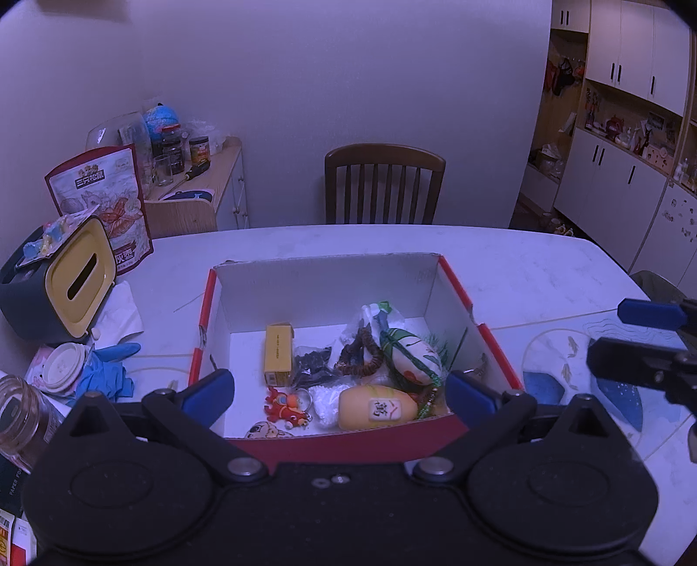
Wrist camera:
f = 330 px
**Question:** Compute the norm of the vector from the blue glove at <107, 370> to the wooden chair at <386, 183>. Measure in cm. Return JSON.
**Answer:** {"answer_cm": 102.8}

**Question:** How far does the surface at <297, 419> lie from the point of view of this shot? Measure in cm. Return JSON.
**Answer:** {"answer_cm": 28.8}

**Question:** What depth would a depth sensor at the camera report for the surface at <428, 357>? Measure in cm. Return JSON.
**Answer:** {"answer_cm": 26.8}

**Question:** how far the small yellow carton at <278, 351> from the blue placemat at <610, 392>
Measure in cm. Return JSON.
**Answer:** {"answer_cm": 44.5}

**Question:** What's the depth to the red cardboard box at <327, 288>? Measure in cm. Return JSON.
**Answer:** {"answer_cm": 36.1}

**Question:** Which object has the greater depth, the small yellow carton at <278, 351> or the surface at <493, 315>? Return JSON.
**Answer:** {"answer": "surface at <493, 315>"}

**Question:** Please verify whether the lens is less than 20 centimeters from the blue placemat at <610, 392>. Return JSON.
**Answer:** {"answer": false}

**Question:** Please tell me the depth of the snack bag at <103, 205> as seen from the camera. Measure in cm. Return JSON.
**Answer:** {"answer_cm": 37.9}

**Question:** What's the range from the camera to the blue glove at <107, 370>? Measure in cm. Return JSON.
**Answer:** {"answer_cm": 27.9}

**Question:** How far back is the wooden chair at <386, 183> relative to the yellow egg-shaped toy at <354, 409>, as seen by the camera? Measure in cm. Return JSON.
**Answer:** {"answer_cm": 84.0}

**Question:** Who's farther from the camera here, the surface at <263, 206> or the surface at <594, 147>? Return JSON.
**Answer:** {"answer": "surface at <594, 147>"}

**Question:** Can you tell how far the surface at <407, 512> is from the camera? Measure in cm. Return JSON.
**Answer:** {"answer_cm": 4.6}

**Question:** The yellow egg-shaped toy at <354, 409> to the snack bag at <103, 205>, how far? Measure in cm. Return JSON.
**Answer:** {"answer_cm": 46.0}

